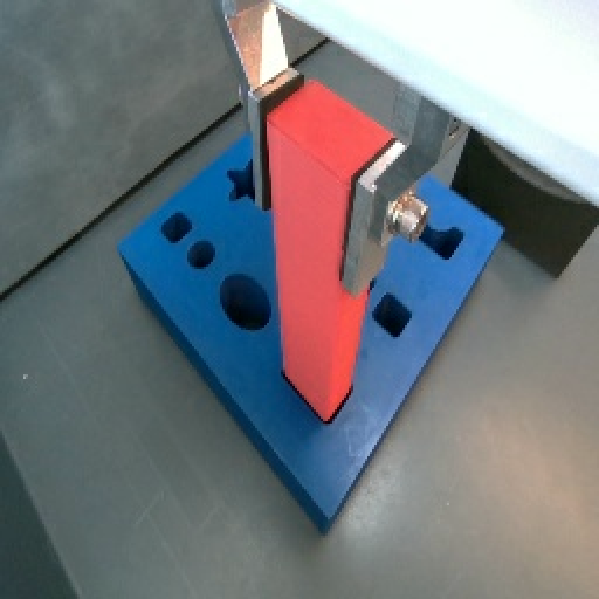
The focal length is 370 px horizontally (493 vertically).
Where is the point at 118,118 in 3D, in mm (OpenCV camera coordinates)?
(-181, -143, 378)

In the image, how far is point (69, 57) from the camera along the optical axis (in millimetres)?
351

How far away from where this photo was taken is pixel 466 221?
306mm

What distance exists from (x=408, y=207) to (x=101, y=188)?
35.4cm

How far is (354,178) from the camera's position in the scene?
118 mm

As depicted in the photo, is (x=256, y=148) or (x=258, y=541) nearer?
(x=256, y=148)

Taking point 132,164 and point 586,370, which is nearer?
point 586,370

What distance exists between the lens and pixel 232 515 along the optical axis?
255 millimetres

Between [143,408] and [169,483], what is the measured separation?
5.2cm

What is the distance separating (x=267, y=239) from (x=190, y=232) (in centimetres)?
6.4

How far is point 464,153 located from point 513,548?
25.5 cm

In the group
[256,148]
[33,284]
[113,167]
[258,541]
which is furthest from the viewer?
[113,167]

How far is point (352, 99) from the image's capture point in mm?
461

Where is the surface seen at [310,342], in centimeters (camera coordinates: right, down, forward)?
(0.9, 1.6, 19.0)

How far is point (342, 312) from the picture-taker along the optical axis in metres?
0.16

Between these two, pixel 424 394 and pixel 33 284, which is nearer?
pixel 424 394

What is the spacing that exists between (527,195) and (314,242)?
275 millimetres

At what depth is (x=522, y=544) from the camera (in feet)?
0.81

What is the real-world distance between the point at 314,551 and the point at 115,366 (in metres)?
0.19

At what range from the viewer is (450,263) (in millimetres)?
287

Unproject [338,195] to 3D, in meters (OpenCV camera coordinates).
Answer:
(0.015, -0.026, 0.120)

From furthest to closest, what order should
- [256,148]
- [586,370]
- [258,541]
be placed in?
[586,370] → [258,541] → [256,148]

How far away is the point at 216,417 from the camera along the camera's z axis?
0.29 metres
